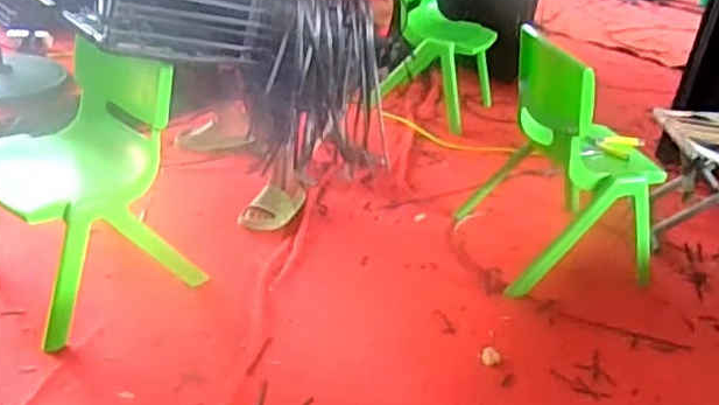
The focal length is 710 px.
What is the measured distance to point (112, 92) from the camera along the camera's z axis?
1.462 meters

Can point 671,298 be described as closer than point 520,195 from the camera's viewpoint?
Yes

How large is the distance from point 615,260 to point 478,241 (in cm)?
33.6

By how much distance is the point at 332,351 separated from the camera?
1383 millimetres

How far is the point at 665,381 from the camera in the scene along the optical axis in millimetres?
1401

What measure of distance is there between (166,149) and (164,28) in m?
0.918

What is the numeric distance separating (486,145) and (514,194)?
0.345 m

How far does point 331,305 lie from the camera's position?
150.3cm

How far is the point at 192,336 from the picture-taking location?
139.0 centimetres

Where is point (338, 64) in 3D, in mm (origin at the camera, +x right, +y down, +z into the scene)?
(-41, -269, 1390)

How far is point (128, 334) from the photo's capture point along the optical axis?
1384 mm

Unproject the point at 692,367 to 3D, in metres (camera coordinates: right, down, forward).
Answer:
(0.687, 0.339, 1.446)

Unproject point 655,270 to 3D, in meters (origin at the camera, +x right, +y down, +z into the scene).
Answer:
(0.727, 0.166, 1.726)

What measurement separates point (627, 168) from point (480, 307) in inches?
18.69

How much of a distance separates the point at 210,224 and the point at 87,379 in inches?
23.06

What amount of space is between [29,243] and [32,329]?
0.255m

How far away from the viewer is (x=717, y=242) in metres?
1.881

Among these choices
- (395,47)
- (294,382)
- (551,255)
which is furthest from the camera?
(395,47)

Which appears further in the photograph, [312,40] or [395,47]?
[395,47]

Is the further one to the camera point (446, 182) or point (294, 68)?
point (446, 182)

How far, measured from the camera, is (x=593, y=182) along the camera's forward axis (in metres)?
1.540

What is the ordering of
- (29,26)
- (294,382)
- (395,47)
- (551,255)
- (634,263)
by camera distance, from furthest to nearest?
(29,26)
(395,47)
(634,263)
(551,255)
(294,382)

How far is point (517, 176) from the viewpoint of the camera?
2.105 meters
